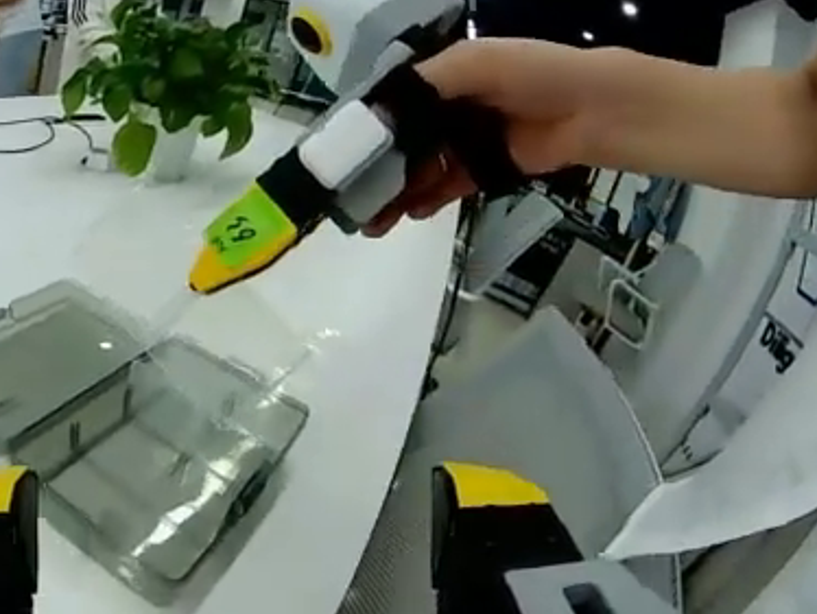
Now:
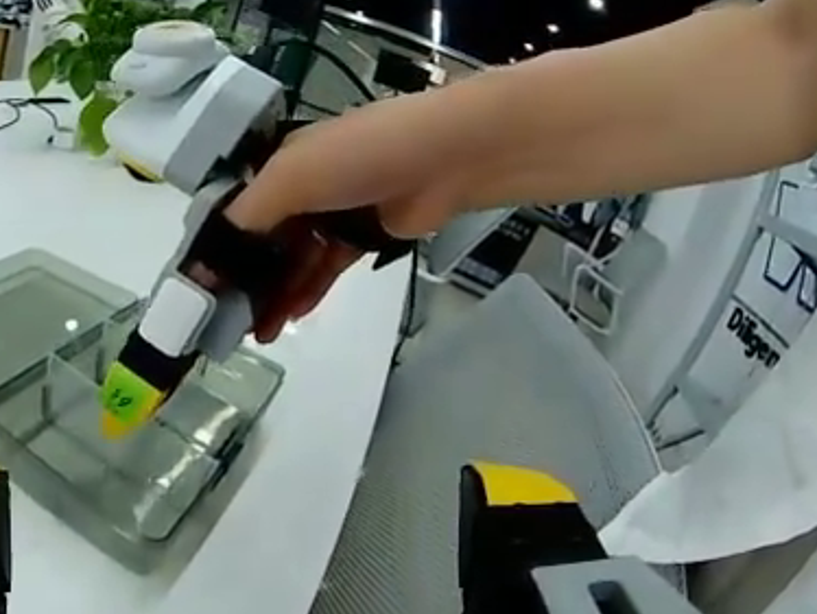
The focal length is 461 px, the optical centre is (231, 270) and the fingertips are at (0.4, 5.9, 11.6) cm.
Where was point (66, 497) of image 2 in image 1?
[91, 534]
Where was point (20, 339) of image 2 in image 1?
[50, 375]
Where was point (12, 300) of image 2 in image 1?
[42, 333]
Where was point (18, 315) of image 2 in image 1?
[48, 350]
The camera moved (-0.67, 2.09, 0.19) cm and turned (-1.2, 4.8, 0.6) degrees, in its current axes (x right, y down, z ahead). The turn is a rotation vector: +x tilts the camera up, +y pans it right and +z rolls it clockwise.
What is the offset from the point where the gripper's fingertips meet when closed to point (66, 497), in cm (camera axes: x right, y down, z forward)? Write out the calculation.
Same point in image 1: (91, 534)
Lens distortion: too large to triangulate
Estimated depth ~ 18.1 cm
Right of the camera ~ -7.5 cm
Down from the camera ~ 10.3 cm
Offset = (right, down, depth) - fingertips = (-7.5, 10.3, 18.1) - (0.4, 5.9, 11.6) = (-7.9, 4.4, 6.5) cm
Would closing now pinch that exact spot? no
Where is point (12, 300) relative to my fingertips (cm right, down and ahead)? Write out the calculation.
Same point in image 1: (42, 333)
Lens distortion: too large to triangulate
Estimated depth ~ 31.1 cm
Right of the camera ~ -16.1 cm
Down from the camera ~ 2.2 cm
Offset = (right, down, depth) - fingertips = (-16.1, 2.2, 31.1) - (0.4, 5.9, 11.6) = (-16.5, -3.7, 19.5) cm
Would closing now pinch that exact spot? no
